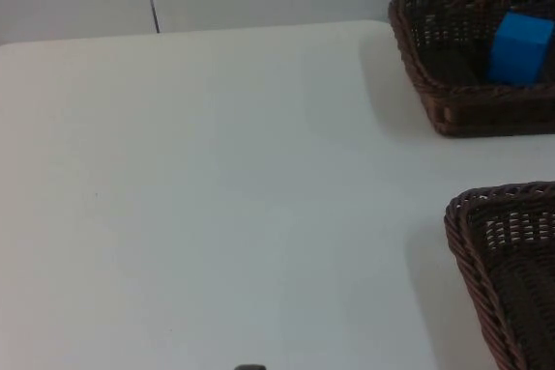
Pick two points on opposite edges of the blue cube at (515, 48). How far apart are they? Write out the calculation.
Real size ≈ 5.0 cm
Opposite edges: (493, 42), (544, 57)
Apparent size = √((544 − 493)² + (57 − 42)²) = 53 px
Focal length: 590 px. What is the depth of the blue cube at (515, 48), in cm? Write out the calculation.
Depth = focal length × real size ÷ apparent size = 590 × 5.0 ÷ 53 = 55.7 cm
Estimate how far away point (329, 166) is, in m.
0.57
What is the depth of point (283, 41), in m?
0.72
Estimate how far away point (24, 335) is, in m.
0.46
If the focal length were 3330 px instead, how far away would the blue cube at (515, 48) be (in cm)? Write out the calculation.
Depth = focal length × real size ÷ apparent size = 3330 × 5.0 ÷ 53 = 314.2 cm
